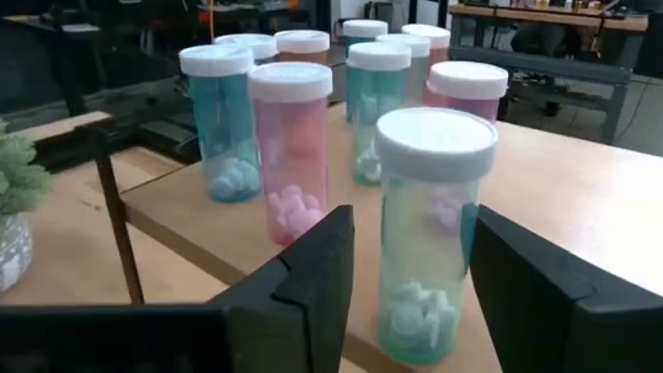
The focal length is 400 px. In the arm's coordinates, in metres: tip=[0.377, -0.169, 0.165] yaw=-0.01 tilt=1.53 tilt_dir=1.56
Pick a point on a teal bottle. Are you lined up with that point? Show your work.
Teal bottle: at (432, 232)
Going straight down, the gripper lands at: (417, 219)
Gap right in the picture ≈ 0.001 m
Gap up in the picture ≈ -0.021 m
Picture right, in the arm's axes = (cos(yaw), sin(yaw)) = (cos(-0.01), sin(-0.01)) = (1.000, -0.010)
Picture up, in the arm's axes = (-sin(yaw), cos(yaw)) = (0.010, 1.000)
Move = gap right × picture right + gap up × picture up = 0.001 × (1.000, -0.010) + (-0.021) × (0.010, 1.000) = (0.001, -0.021) m
New position = tip + move = (0.377, -0.169) + (0.001, -0.021) = (0.378, -0.190) m
Length of the move = √(0.001² + (-0.021)²) = 0.021 m
Lined up (within 0.02 m)? 0.021 ≥ 0.02, so no
